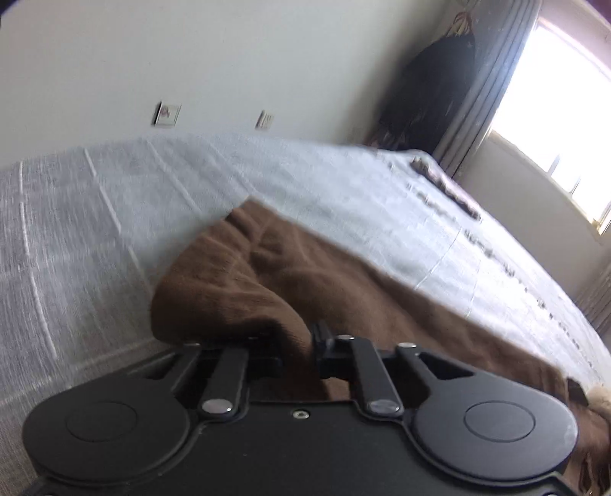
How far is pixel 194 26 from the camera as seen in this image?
2.250 ft

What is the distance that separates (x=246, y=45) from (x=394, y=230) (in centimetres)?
100.3

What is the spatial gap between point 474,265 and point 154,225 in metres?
0.509

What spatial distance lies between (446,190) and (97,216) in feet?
3.124

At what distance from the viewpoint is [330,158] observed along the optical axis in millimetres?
510

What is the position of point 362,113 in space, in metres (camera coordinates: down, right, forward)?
(-0.992, 0.442, 1.732)

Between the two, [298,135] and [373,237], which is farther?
[298,135]

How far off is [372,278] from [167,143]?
11.09 inches

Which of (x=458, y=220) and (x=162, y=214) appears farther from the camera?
(x=458, y=220)

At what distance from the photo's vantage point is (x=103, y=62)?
572 millimetres

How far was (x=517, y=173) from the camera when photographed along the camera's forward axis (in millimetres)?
1650

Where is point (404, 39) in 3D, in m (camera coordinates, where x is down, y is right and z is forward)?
(-1.477, 0.725, 1.387)

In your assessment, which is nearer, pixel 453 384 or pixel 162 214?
pixel 453 384

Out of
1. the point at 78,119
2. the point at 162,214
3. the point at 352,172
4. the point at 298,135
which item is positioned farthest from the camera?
the point at 298,135

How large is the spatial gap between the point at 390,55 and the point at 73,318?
2042 mm

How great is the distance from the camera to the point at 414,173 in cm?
83.5

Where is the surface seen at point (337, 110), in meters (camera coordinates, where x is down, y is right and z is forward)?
(-0.894, 0.241, 1.547)

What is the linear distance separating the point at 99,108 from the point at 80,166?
78.3 centimetres

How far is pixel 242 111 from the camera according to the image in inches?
44.14

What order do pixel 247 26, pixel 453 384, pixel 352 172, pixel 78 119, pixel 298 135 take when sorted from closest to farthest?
1. pixel 453 384
2. pixel 352 172
3. pixel 78 119
4. pixel 247 26
5. pixel 298 135

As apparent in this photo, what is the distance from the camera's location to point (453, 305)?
294 millimetres

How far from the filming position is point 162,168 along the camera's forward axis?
0.257 m

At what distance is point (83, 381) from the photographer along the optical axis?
98 mm
